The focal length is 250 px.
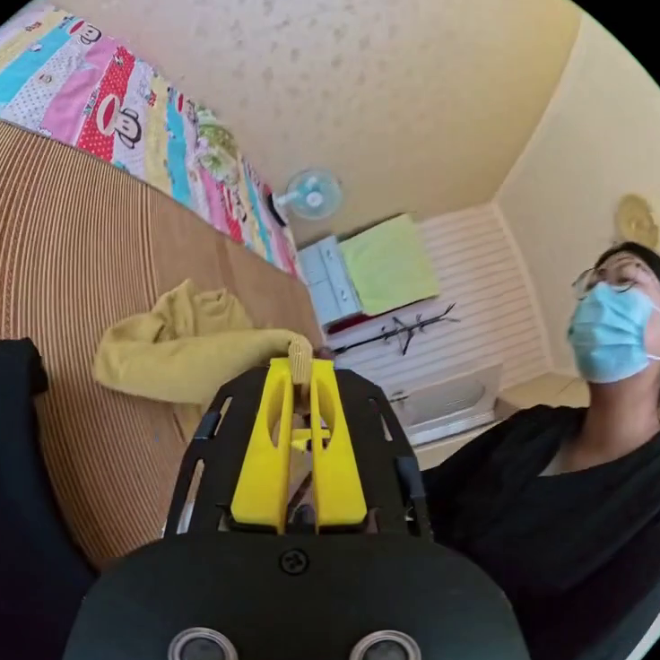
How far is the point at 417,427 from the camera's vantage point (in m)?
2.61

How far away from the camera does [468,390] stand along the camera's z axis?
224.9 centimetres

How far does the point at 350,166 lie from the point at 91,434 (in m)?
2.05

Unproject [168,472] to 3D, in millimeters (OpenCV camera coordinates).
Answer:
(-279, 240, 331)

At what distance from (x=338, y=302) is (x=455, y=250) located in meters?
1.53

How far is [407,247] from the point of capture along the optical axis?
254.1 centimetres

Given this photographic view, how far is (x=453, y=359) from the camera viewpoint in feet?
8.64

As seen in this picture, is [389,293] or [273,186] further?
[389,293]

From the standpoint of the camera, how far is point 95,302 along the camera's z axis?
0.30 meters

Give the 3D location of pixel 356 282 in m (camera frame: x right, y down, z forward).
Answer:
(0.279, -0.491, 2.616)

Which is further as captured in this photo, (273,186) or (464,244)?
(464,244)

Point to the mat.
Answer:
(6,248)

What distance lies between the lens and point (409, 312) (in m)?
2.74

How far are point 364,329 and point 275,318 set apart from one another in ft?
6.08

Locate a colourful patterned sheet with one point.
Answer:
(113, 105)

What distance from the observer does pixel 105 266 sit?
0.33m

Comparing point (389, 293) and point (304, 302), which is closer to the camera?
point (304, 302)

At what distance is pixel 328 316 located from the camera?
97.90 inches

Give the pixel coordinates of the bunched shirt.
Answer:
(177, 347)

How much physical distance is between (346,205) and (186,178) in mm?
1721
